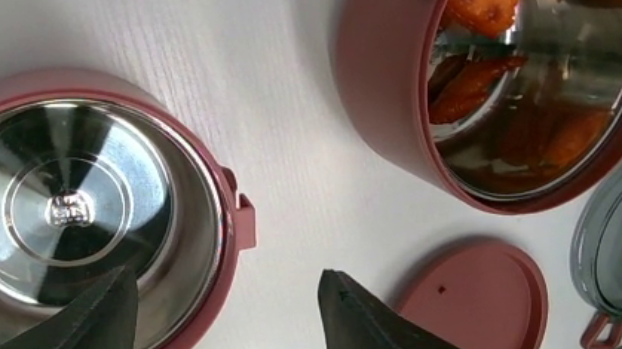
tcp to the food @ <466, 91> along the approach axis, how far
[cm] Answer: 18.6 cm.
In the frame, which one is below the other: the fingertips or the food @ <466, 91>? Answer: The fingertips.
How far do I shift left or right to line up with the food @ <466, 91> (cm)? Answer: 13.2 cm to the right.
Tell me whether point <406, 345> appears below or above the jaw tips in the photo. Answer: Below.
